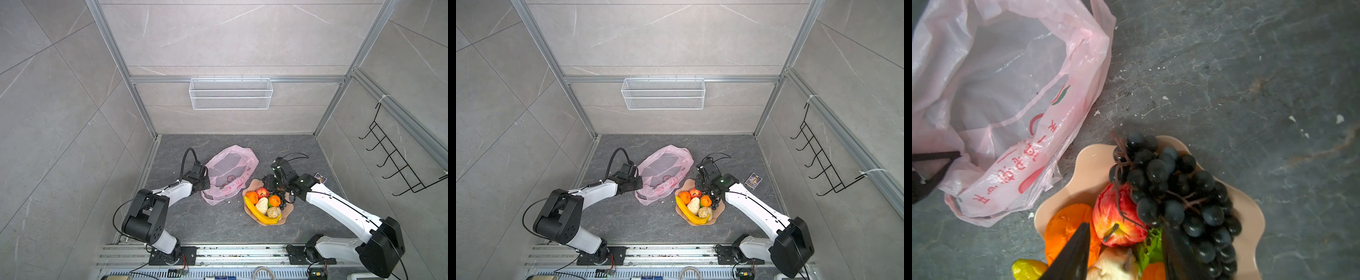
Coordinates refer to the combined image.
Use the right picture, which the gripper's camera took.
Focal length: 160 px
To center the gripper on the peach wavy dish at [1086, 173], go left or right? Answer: left
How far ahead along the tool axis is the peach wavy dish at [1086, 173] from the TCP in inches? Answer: 4.0
